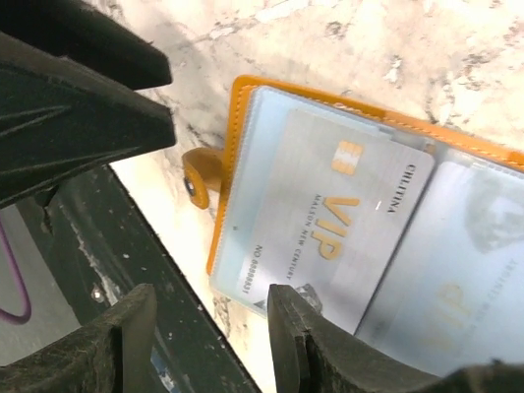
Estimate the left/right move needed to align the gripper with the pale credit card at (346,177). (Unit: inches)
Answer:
right 1.9 in
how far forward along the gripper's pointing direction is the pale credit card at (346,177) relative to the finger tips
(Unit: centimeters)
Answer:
3.6 cm
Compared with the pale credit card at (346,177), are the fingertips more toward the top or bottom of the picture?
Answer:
bottom
